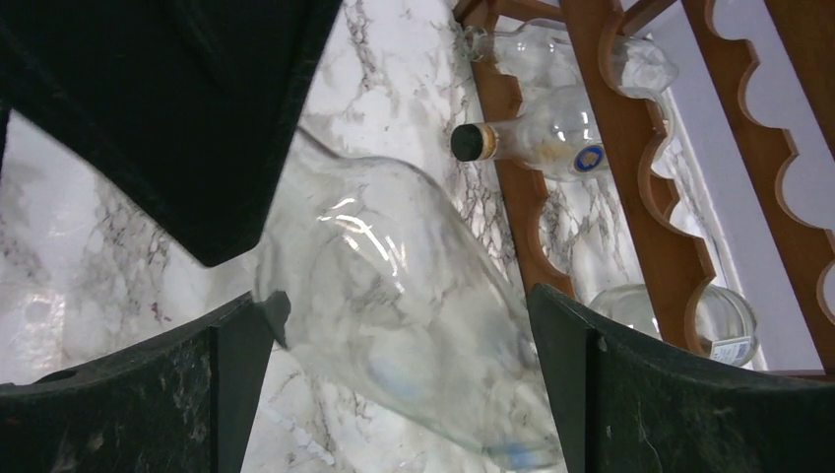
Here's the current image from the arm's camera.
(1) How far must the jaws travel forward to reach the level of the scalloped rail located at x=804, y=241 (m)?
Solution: That'd be 0.152 metres.
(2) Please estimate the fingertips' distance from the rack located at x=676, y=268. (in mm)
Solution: 200 millimetres.
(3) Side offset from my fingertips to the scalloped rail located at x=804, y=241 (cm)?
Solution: 34.0 centimetres right to line up with the scalloped rail located at x=804, y=241.
